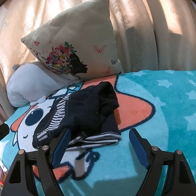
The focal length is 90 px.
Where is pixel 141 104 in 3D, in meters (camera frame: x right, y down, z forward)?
(0.103, 0.013, 0.199)

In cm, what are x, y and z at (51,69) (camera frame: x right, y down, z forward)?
(-19.3, -12.2, 34.0)

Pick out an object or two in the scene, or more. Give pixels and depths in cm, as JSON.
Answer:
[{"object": "beige curtain", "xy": [154, 34], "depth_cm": 25.0}]

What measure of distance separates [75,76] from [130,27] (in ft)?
1.002

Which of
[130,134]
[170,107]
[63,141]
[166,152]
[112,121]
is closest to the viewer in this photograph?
[166,152]

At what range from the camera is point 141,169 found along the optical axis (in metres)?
0.090

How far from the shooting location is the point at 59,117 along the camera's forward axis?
0.585 feet

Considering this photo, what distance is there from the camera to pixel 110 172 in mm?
100

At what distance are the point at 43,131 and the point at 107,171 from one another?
4.67 inches

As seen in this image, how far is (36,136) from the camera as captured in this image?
127mm

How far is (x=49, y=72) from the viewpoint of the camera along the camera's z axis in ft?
1.124

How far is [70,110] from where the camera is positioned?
174 mm

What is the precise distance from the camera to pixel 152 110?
17.4 centimetres

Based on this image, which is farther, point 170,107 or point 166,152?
point 170,107

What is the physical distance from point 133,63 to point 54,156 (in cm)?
39.2

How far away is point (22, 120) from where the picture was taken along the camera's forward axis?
0.270m

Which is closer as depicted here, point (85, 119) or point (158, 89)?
point (85, 119)

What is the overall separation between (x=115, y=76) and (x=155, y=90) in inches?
6.15
